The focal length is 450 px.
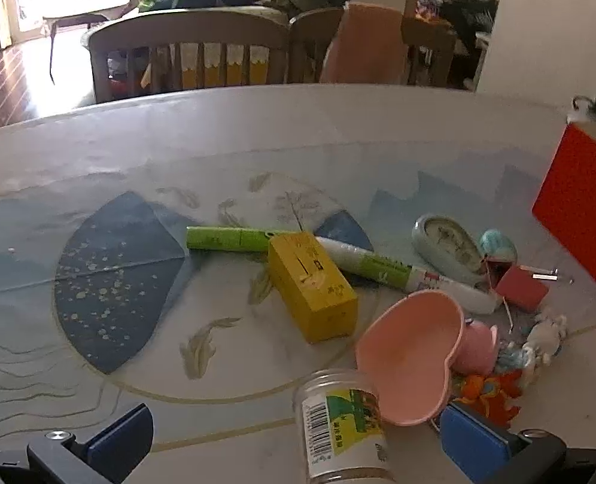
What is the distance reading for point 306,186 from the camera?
0.408 meters

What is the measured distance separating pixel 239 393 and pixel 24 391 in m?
0.135

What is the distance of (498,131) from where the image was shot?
22.52 inches

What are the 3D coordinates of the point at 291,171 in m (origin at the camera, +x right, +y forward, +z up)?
(-0.006, 0.427, 0.068)

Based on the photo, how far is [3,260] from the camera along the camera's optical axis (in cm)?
30.8

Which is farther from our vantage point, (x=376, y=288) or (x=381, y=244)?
(x=381, y=244)

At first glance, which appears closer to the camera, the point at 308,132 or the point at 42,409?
the point at 42,409

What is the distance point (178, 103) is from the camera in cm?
53.9

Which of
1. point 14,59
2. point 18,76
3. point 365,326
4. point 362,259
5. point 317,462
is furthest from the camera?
point 14,59

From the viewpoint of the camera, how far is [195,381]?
245 mm

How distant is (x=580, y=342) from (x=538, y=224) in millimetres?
150

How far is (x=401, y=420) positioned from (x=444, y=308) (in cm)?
6.5

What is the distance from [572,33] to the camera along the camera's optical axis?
2.808ft

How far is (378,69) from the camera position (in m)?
1.057

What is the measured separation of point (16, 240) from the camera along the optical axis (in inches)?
12.89

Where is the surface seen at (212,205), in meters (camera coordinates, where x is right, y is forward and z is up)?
(-0.072, 0.377, 0.032)

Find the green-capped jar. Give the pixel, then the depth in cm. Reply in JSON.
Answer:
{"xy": [347, 457], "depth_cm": 17.3}

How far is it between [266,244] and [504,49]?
1129 mm
